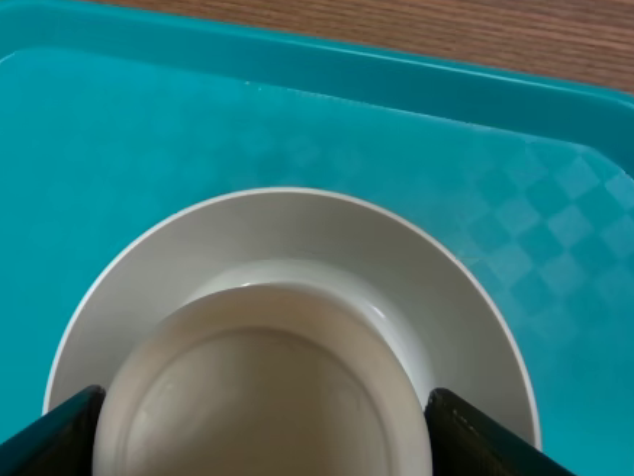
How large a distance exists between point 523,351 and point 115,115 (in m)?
0.17

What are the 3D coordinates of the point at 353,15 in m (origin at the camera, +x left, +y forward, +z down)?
(-0.014, 0.195, -0.091)

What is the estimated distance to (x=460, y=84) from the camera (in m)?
0.17

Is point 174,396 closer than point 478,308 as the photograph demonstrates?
Yes

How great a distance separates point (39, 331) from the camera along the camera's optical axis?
0.16 meters

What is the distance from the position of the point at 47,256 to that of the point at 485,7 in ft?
0.65

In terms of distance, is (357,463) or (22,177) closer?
(357,463)

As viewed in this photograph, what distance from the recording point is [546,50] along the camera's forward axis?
0.631ft

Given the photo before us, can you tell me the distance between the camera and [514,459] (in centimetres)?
6.7

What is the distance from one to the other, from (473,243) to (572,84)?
0.206 ft

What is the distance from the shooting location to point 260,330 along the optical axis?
78 mm

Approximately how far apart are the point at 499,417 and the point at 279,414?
7.1 centimetres

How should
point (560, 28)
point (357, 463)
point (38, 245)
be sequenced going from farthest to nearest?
point (560, 28) > point (38, 245) > point (357, 463)

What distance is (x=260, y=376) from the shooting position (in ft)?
0.25

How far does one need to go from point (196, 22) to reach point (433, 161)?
10.5 centimetres

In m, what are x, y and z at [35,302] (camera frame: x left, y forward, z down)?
(0.105, 0.165, 0.024)

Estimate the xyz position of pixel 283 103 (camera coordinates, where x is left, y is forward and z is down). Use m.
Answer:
(0.013, 0.184, -0.052)

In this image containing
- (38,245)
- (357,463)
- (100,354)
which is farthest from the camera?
(38,245)

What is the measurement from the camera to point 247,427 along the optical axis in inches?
2.95

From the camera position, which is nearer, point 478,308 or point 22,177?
point 478,308

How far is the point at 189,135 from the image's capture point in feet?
0.59

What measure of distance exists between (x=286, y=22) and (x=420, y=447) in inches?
6.80

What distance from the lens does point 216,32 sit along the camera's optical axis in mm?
178
